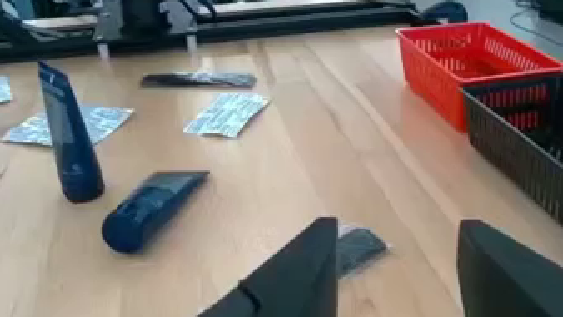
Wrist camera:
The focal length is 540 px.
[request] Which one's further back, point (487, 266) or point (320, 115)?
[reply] Point (320, 115) is further.
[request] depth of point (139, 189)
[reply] It's 40.3 cm away.
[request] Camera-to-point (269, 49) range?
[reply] Roughly 70.6 cm from the viewpoint.
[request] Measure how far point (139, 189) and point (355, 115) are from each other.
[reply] Roughly 22.2 cm in a straight line.
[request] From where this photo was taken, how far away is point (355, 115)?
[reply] 52.6 cm, roughly.
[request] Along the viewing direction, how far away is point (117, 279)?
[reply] 35.0 cm, roughly.
